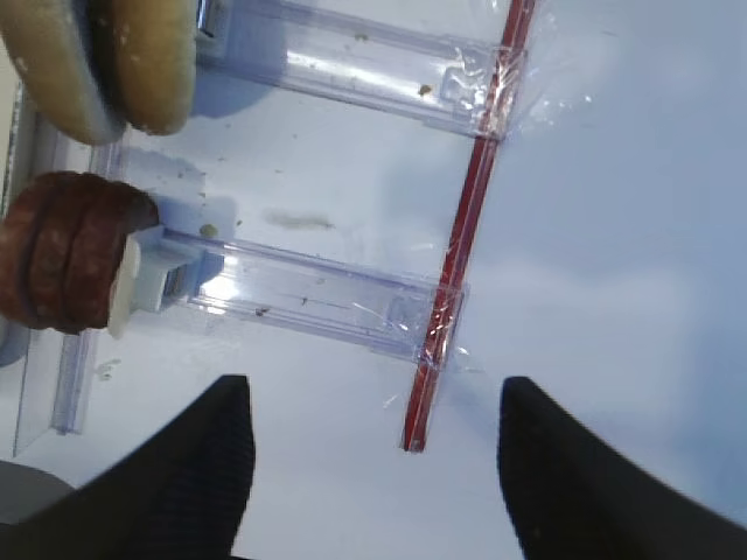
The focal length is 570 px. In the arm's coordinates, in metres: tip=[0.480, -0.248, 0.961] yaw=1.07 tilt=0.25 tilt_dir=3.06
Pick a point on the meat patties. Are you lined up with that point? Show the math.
Meat patties: at (64, 250)
Spot straight below the gripper: (406, 284)
Gap right in the image ~ -0.120 m
Gap up in the image ~ 0.022 m
Image right, in the arm's axes = (cos(yaw), sin(yaw)) = (cos(1.07), sin(1.07)) = (0.480, 0.877)
Image up, in the arm's axes = (-sin(yaw), cos(yaw)) = (-0.877, 0.480)
Move = gap right * image right + gap up * image up = -0.120 * (0.480, 0.877) + 0.022 * (-0.877, 0.480) = (-0.077, -0.095) m
New position = tip + move = (0.480, -0.248) + (-0.077, -0.095) = (0.403, -0.343) m
Distance to move = sqrt((-0.077)**2 + (-0.095)**2) = 0.122 m
Lined up (within 0.02 m)? 0.122 >= 0.02, so no
